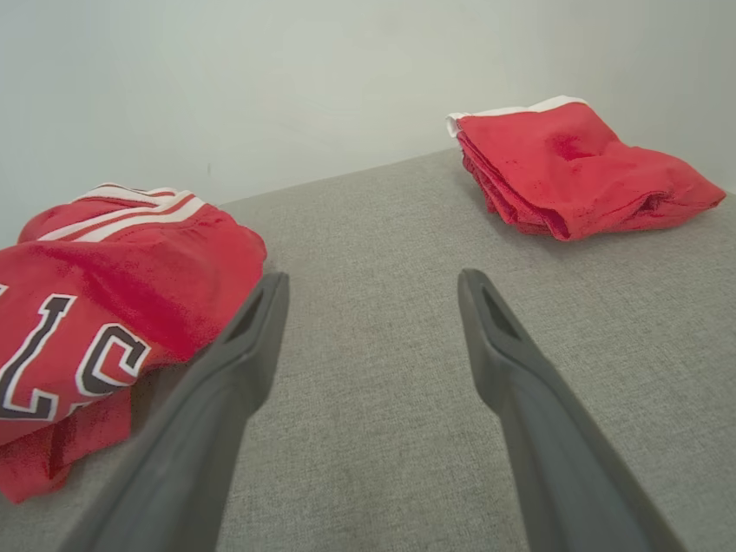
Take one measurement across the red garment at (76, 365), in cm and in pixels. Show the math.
Physical size ≈ 10.4 cm
Edge pixels: (0, 251), (124, 438)
Apparent size = √((124 − 0)² + (438 − 251)²) = 224 px
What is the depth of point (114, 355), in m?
0.166
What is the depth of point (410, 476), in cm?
17.2
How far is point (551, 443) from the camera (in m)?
0.065
